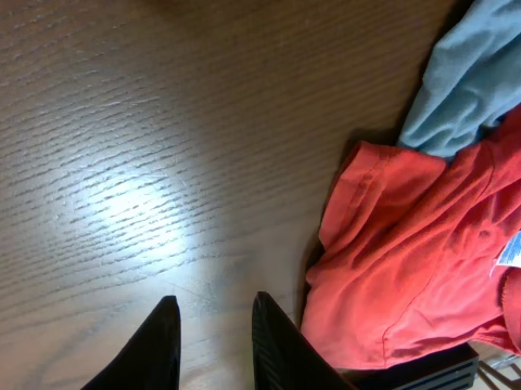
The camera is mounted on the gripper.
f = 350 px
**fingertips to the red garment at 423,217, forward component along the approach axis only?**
about 11.5 cm

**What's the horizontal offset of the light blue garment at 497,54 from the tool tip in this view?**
15.4 cm to the right

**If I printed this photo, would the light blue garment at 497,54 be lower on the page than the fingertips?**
no

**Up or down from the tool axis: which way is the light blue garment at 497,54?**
up

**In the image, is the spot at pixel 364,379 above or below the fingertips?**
below

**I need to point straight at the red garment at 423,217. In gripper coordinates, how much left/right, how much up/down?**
12.6 cm to the right, 2.9 cm down

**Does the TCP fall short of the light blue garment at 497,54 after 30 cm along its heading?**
no

